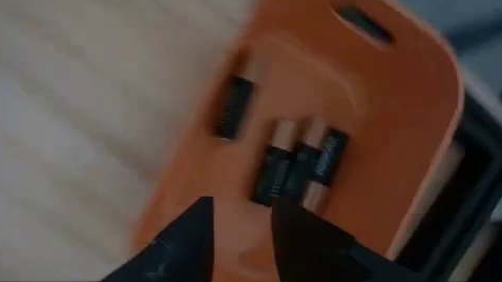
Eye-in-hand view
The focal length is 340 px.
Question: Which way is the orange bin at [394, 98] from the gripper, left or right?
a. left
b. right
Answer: b

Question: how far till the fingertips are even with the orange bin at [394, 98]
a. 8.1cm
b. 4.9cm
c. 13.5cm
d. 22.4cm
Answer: a

